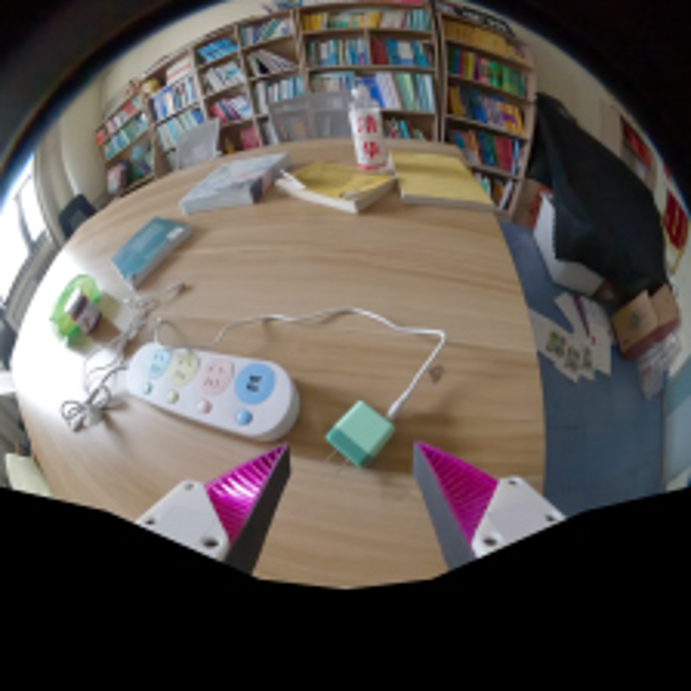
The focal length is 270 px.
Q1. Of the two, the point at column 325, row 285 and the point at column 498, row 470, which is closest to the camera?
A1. the point at column 498, row 470

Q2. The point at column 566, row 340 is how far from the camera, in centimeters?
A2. 104.5 cm

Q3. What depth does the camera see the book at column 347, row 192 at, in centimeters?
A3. 40.5 cm

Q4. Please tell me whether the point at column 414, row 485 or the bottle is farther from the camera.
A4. the bottle

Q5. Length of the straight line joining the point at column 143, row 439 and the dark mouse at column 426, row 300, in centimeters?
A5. There isn't a dark mouse in this view.

